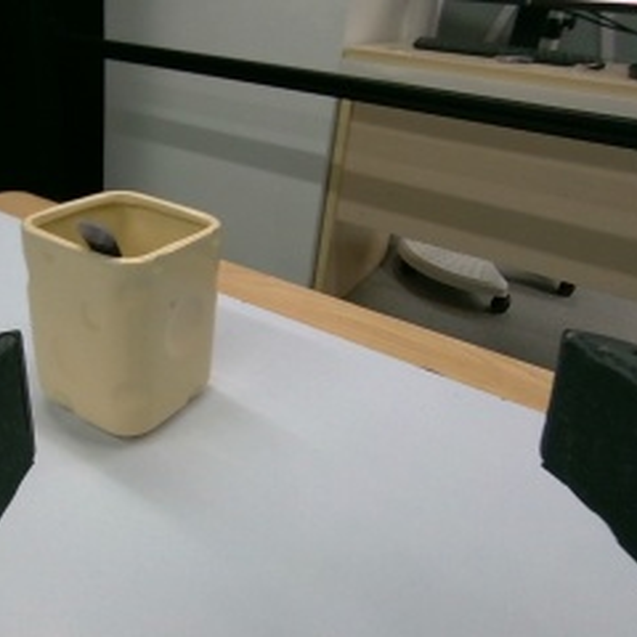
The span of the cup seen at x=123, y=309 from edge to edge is 3.8 inches.
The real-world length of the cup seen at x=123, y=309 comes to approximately 5.4 inches.
